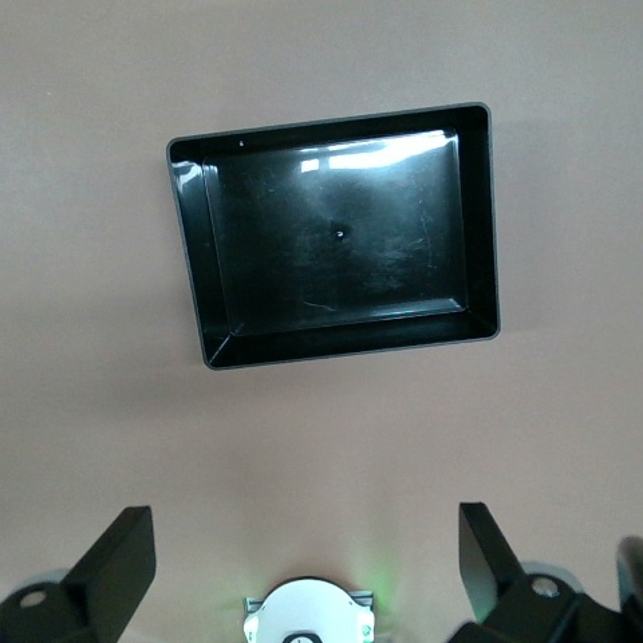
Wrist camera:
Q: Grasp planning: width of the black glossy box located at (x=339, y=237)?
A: Roughly 32.9cm.
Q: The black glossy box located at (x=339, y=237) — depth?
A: Depth: 62.4cm.
